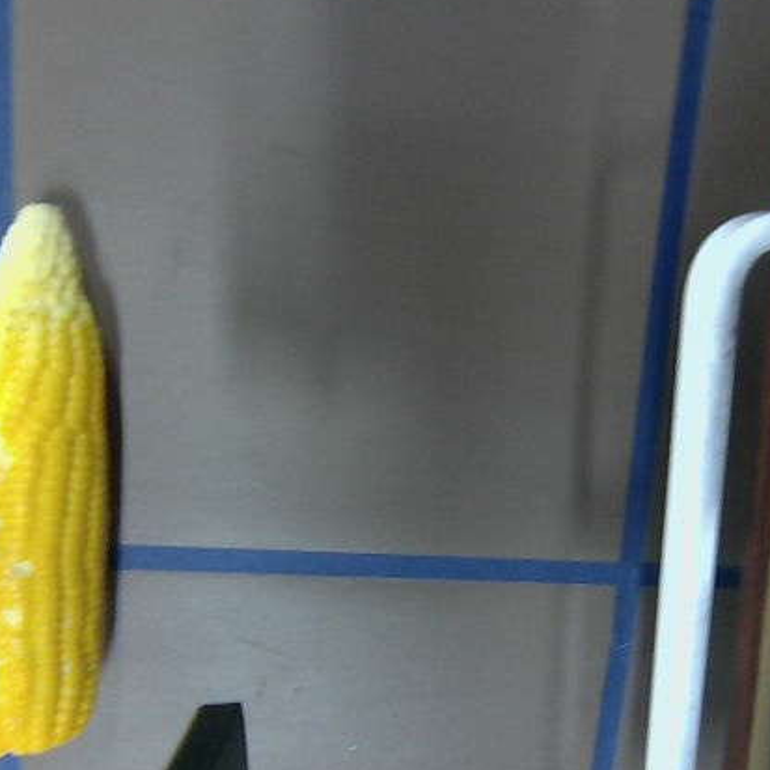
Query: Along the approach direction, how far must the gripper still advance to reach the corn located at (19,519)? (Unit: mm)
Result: 115 millimetres
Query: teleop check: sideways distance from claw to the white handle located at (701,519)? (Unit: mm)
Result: right: 47 millimetres
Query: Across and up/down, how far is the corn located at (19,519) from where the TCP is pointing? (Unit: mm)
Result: left: 145 millimetres; up: 9 millimetres
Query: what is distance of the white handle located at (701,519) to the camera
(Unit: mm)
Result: 193 millimetres
